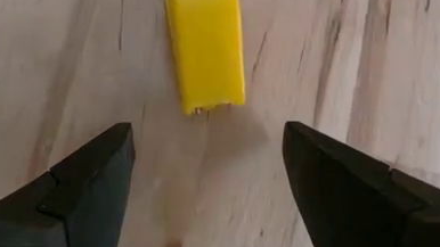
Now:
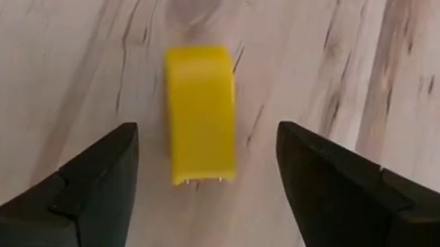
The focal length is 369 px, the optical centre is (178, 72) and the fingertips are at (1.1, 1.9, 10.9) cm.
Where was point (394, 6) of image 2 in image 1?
out of view
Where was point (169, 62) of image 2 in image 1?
out of view
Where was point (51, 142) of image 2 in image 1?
[56, 85]
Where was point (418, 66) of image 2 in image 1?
out of view
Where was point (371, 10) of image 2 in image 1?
out of view
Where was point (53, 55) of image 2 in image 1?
out of view
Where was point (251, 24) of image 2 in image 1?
out of view
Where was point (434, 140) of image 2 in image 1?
[432, 56]
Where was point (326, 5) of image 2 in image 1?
out of view
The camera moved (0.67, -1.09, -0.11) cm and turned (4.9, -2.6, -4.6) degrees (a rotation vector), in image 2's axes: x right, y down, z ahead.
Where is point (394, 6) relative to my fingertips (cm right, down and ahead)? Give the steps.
Match in image 1: out of view, so can't triangulate
Estimated depth: about 13.1 cm
Right of the camera = (x - centre x) * depth / focal length = (394 - 178) * 13.1 / 369 = 7.7 cm
Down from the camera = (y - centre y) * depth / focal length = (6 - 72) * 13.1 / 369 = -2.3 cm
From the fingertips = (right, down, depth) - fingertips = (7.7, -2.3, 13.1) - (1.1, 1.9, 10.9) = (6.6, -4.2, 2.2) cm
Would closing now pinch that exact spot? no
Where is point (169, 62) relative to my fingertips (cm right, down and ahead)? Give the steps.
Match in image 1: out of view, so can't triangulate
Estimated depth: about 10.1 cm
Right of the camera = (x - centre x) * depth / focal length = (169 - 178) * 10.1 / 369 = -0.2 cm
Down from the camera = (y - centre y) * depth / focal length = (62 - 72) * 10.1 / 369 = -0.3 cm
From the fingertips = (right, down, depth) - fingertips = (-0.2, -0.3, 10.1) - (1.1, 1.9, 10.9) = (-1.3, -2.2, -0.8) cm
Would closing now pinch that exact spot? no
